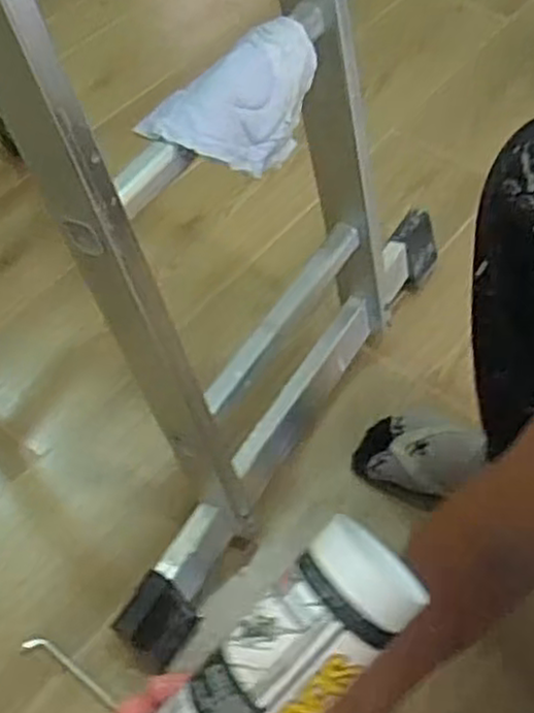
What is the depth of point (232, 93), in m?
0.61
